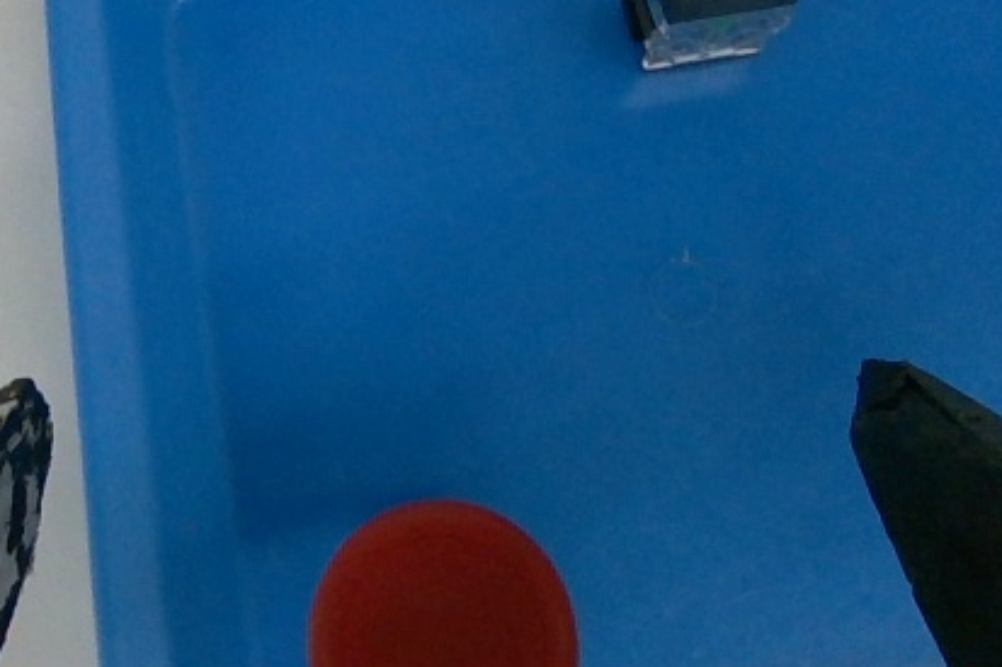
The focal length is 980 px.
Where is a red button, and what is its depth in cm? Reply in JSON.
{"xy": [447, 651], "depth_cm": 13.1}
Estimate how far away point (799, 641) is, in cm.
19.6
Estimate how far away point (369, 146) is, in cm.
23.9
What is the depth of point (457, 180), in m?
0.235
